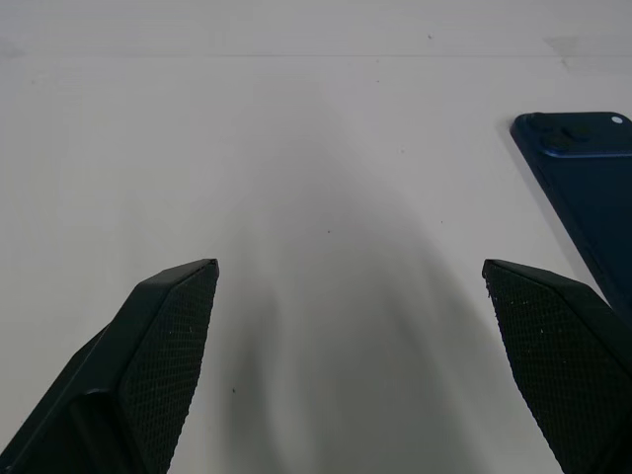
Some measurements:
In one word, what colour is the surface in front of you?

White

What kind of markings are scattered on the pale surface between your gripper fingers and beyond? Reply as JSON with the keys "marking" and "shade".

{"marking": "small specks", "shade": "dark"}

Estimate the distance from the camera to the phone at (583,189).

19.3 centimetres

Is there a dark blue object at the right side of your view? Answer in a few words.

Yes, there is.

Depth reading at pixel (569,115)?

22.8 centimetres

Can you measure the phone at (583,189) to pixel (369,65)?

15.1 centimetres

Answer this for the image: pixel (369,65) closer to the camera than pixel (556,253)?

nope

